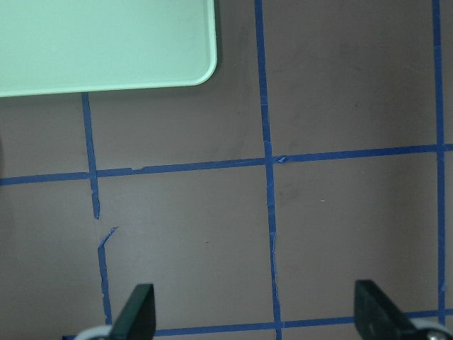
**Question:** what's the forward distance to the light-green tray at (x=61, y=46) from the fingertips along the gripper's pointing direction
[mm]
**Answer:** approx. 297 millimeters

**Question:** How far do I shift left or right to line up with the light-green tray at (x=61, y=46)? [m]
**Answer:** left: 0.237 meters

